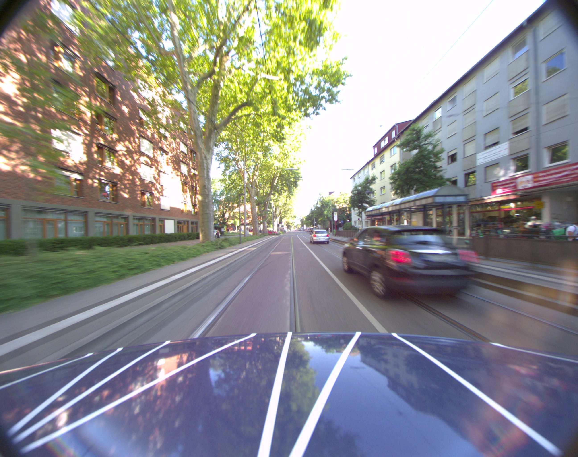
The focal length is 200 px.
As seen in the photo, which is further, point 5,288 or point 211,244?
point 211,244

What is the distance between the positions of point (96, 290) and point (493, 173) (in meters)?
24.8

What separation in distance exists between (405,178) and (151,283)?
19.9m

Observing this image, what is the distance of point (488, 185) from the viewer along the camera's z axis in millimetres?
16771

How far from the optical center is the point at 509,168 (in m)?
15.2

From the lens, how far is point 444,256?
3170 millimetres

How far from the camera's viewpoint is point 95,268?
5.29m

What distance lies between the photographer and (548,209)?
12.9m

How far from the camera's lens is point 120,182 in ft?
64.3

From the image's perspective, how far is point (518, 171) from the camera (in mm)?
15267

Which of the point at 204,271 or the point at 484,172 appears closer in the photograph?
the point at 204,271

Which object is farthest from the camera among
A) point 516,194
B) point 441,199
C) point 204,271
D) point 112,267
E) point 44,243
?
point 516,194

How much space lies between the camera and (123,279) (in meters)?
5.50

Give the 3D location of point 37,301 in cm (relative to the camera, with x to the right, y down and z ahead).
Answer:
(-470, 131, 378)

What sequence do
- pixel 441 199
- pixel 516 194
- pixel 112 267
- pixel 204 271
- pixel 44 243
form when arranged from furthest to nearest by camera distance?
1. pixel 516 194
2. pixel 44 243
3. pixel 441 199
4. pixel 204 271
5. pixel 112 267

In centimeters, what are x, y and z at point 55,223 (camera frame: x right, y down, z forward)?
(-1647, -54, 1424)

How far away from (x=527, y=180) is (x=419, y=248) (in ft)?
53.1

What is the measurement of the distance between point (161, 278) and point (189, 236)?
25703 millimetres

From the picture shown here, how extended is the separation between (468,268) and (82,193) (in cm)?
2329

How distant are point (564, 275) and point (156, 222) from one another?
30669 millimetres

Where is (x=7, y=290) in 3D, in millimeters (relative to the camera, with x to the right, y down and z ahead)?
(-4822, 1008, 3459)

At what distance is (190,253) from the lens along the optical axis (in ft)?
32.0

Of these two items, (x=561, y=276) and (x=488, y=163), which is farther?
(x=488, y=163)
